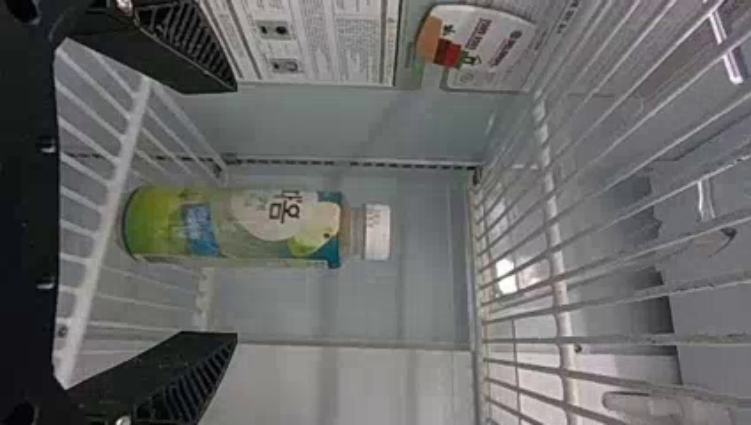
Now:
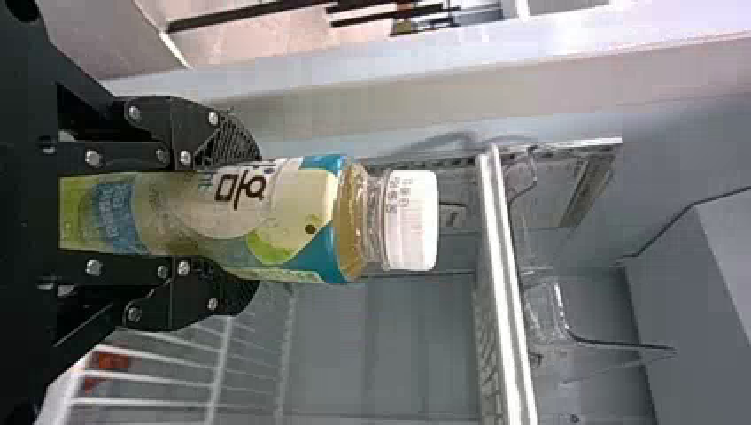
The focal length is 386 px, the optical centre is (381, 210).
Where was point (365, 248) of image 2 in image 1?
moved
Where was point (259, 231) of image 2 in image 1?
moved
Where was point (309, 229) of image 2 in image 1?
moved
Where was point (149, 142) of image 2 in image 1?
moved
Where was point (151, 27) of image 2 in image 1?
out of view
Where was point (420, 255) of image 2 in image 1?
moved
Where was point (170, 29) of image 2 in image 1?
out of view
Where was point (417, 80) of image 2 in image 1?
out of view
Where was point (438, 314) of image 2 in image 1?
[421, 220]
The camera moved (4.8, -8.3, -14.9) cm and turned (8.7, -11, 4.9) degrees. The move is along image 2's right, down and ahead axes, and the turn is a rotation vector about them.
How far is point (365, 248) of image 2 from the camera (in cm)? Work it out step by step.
Same point in image 1: it moved, so can't triangulate
Depth by eye ≈ 14.0 cm
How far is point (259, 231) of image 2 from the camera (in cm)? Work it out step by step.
Same point in image 1: it moved, so can't triangulate
Depth by eye ≈ 13.4 cm
